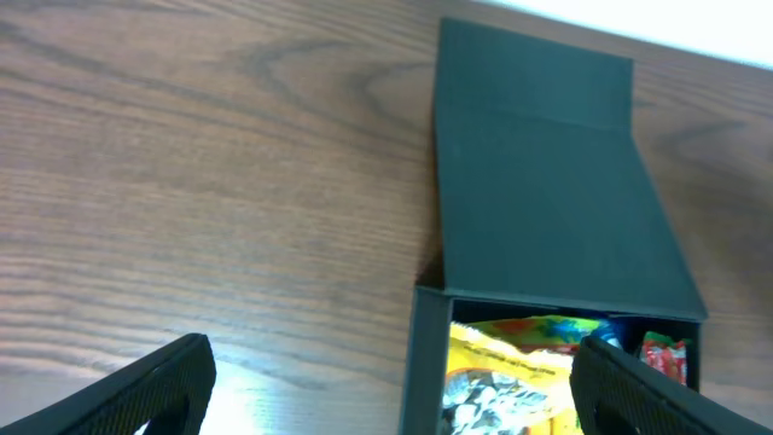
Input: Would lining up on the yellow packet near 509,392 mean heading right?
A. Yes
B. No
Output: A
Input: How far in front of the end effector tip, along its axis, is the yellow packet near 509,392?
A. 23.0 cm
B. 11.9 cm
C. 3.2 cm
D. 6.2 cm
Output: B
